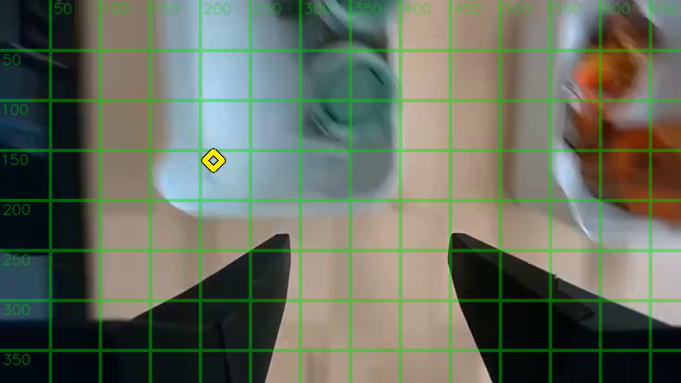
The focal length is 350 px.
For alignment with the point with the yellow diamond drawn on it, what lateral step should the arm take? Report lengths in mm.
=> Probably 109 millimeters left.
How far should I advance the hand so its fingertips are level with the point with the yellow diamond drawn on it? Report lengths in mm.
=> The point with the yellow diamond drawn on it: 162 millimeters.
